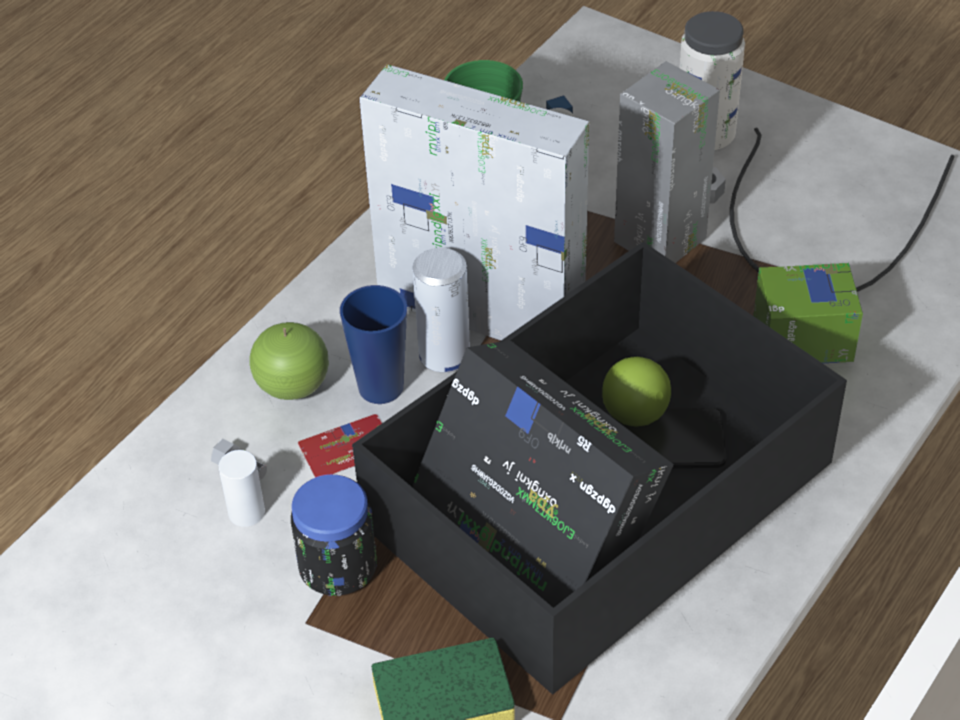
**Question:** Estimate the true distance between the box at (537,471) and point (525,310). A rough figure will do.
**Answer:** 0.3 meters

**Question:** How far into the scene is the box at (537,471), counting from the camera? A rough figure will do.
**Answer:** 1.6 meters

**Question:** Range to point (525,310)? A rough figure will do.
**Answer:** 1.8 meters

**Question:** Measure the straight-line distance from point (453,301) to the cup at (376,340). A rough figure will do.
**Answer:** 0.1 meters

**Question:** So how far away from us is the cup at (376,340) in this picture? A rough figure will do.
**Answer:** 1.7 meters

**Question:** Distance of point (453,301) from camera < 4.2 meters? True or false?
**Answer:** true

